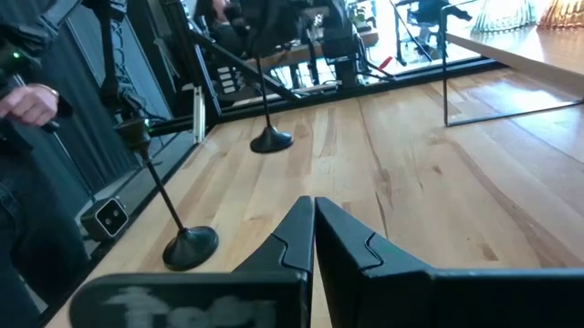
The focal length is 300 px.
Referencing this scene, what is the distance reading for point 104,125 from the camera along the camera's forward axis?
265.5cm

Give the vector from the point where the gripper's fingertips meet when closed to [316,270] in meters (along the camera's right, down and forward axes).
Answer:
(0.015, 0.087, 0.182)

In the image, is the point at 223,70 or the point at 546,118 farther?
the point at 223,70

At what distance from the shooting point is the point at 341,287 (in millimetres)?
74

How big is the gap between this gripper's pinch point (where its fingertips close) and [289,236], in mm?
38

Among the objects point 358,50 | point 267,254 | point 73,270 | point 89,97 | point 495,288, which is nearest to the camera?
point 495,288

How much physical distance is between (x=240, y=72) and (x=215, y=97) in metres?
0.093

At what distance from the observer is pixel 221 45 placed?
71.7cm

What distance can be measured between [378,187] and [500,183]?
136mm

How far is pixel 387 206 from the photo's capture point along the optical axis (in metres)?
0.349

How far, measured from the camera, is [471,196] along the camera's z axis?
0.329 meters

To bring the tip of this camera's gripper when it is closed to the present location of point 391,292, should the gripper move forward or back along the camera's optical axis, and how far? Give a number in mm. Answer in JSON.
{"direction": "back", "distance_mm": 61}

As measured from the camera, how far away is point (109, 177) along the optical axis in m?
2.714

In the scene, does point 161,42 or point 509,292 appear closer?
point 509,292

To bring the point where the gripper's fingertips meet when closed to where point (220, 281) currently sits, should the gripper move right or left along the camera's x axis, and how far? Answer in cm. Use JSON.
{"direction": "left", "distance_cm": 1.9}

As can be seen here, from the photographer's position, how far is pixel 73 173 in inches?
94.93

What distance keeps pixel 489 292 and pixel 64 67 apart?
9.997 ft

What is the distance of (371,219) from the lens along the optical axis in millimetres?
336

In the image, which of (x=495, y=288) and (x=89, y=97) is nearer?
(x=495, y=288)

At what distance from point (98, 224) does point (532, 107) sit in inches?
26.63

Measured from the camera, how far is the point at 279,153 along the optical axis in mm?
545

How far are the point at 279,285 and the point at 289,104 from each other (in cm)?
73.7

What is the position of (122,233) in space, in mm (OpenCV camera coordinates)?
(-244, 102, 426)

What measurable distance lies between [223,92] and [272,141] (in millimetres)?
304

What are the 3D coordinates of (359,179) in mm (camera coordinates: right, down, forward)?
(96, 22, 410)

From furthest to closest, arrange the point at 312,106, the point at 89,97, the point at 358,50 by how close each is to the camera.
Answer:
the point at 89,97
the point at 312,106
the point at 358,50

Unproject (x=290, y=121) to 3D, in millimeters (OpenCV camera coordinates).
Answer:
(0, -97, 682)
